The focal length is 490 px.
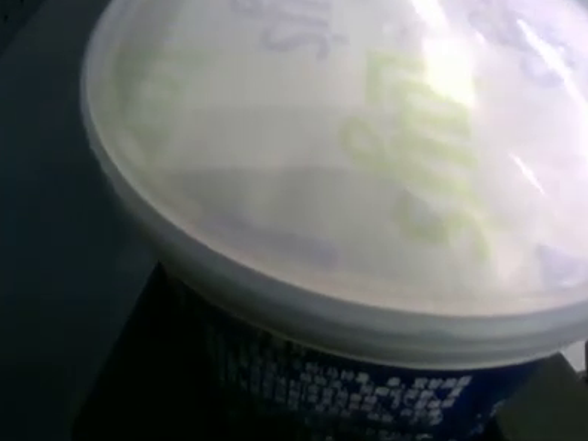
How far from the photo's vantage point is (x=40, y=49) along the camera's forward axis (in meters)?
0.377

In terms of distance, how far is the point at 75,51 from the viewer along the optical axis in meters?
0.378

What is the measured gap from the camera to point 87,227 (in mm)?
286

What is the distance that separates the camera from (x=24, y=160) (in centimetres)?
31.2

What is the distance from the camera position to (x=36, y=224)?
285mm

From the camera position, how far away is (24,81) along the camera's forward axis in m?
0.355

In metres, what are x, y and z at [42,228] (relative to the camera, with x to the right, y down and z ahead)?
(-0.148, 0.005, 0.284)

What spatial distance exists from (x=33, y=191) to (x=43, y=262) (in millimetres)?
54

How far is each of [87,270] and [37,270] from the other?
27mm

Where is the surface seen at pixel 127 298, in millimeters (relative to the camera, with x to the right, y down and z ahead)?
(-90, 42, 264)

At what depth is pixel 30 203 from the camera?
0.961 feet

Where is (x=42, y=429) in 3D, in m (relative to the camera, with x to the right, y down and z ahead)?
(-0.116, 0.097, 0.224)

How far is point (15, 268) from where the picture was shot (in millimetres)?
268

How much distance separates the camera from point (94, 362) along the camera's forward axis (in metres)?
0.244

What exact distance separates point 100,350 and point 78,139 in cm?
15.1

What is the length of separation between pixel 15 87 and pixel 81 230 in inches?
5.78

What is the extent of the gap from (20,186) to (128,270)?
0.318 feet

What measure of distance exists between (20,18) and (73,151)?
162 mm
